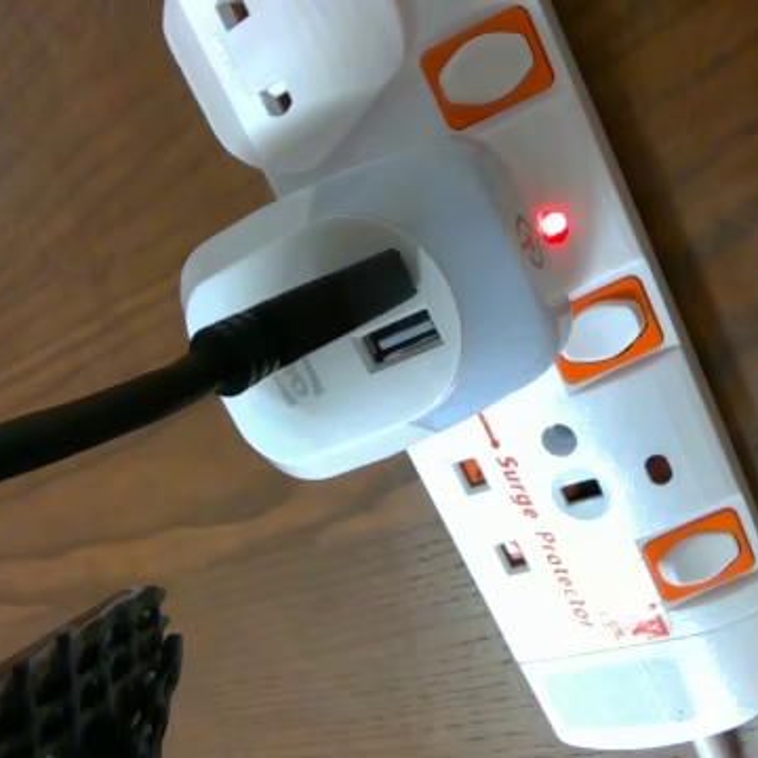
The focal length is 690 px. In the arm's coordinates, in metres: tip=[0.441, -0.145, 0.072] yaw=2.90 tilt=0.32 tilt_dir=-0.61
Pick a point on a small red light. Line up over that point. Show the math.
Small red light: pixel (552, 220)
Going straight down, the gripper lands at: (557, 459)
Offset right in the image ~ -0.003 m
Offset up in the image ~ 0.050 m
Image right, in the arm's axes = (cos(yaw), sin(yaw)) = (cos(2.90), sin(2.90)) = (-0.971, 0.239)
Image up, in the arm's axes = (-sin(yaw), cos(yaw)) = (-0.239, -0.971)
Move = offset right * image right + offset up * image up = -0.003 * (-0.971, 0.239) + 0.050 * (-0.239, -0.971) = (-0.009, -0.049) m
New position = tip + move = (0.441, -0.145) + (-0.009, -0.049) = (0.432, -0.194) m
Length of the move = sqrt((-0.009)**2 + (-0.049)**2) = 0.050 m
Lined up to begin with (within 0.02 m)? 0.050 >= 0.02, so no
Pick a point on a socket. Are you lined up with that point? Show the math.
Socket: pixel (611, 485)
Going straight down, the gripper lands at: (557, 459)
Offset right in the image ~ 0.012 m
Offset up in the image ~ -0.005 m
Image right, in the arm's axes = (cos(yaw), sin(yaw)) = (cos(2.90), sin(2.90)) = (-0.971, 0.239)
Image up, in the arm's axes = (-sin(yaw), cos(yaw)) = (-0.239, -0.971)
Move = offset right * image right + offset up * image up = 0.012 * (-0.971, 0.239) + (-0.005) * (-0.239, -0.971) = (-0.010, 0.008) m
New position = tip + move = (0.441, -0.145) + (-0.010, 0.008) = (0.431, -0.137) m
Length of the move = sqrt((-0.010)**2 + 0.008**2) = 0.013 m
Lined up (within 0.02 m)? 0.013 < 0.02, so yes
